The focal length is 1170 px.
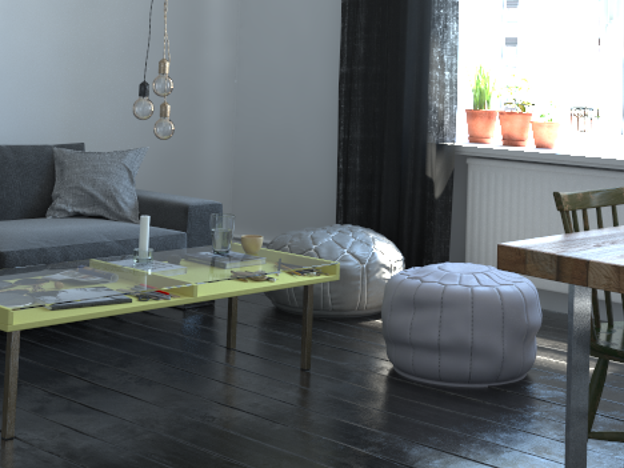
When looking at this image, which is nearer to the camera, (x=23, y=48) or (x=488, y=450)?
(x=488, y=450)

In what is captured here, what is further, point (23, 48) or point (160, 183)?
point (160, 183)

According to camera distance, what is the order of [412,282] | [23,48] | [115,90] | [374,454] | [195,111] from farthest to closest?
[195,111], [115,90], [23,48], [412,282], [374,454]

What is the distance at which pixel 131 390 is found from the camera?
4.30m

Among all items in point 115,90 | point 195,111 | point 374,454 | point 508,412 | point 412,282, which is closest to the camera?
point 374,454

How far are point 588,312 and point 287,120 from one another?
4111 millimetres

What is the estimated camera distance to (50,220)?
18.5ft

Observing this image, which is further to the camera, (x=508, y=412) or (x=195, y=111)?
(x=195, y=111)

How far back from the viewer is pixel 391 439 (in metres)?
3.83

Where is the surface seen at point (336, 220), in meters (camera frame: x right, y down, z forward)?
(0.13, -0.08, 6.49)

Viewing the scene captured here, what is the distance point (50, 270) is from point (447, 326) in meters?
7.54

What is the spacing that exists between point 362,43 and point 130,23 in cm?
135

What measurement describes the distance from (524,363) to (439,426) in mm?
662

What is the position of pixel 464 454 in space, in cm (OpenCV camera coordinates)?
(46, 64, 370)

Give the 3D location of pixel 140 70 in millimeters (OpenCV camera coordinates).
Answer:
(-975, -921, 6676)

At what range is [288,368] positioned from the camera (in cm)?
464

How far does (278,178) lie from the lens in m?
6.98

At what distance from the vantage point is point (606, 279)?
2.73m

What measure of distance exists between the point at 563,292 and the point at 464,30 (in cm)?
152

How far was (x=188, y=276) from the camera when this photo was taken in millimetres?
10737

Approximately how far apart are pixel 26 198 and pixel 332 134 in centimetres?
176

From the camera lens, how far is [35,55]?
619 centimetres

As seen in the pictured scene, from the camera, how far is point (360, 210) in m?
6.33
